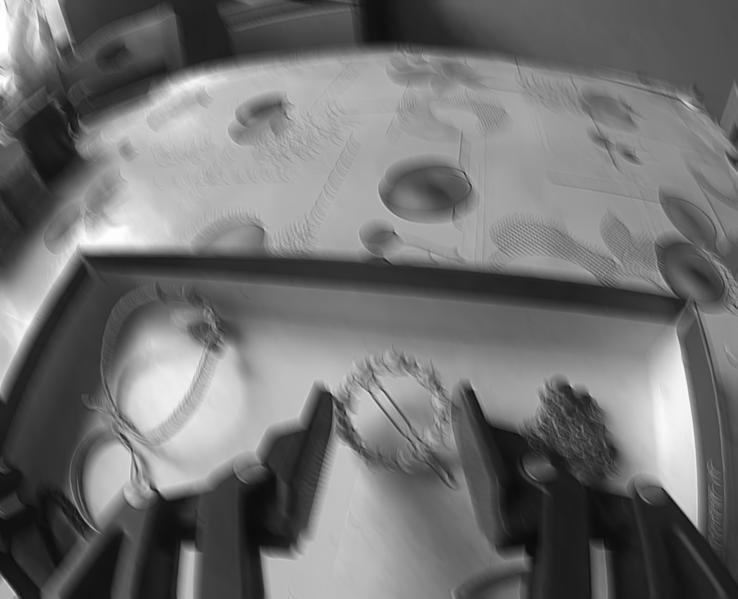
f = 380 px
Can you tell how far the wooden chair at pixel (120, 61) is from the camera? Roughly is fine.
520 millimetres.
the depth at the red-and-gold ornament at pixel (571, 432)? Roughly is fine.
105 millimetres.
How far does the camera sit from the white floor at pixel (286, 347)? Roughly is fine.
157 millimetres.
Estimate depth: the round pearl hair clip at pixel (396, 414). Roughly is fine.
134 millimetres.
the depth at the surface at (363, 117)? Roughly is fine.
286 millimetres.
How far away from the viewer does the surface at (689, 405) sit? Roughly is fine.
94 millimetres.
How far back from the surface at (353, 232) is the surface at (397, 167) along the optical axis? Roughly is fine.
32 millimetres.
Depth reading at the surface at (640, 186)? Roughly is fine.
201 millimetres.
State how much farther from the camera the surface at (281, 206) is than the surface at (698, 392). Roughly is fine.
135 millimetres.
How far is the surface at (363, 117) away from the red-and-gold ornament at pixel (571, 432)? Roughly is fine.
274 millimetres.
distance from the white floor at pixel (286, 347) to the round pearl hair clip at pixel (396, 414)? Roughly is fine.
55 millimetres.
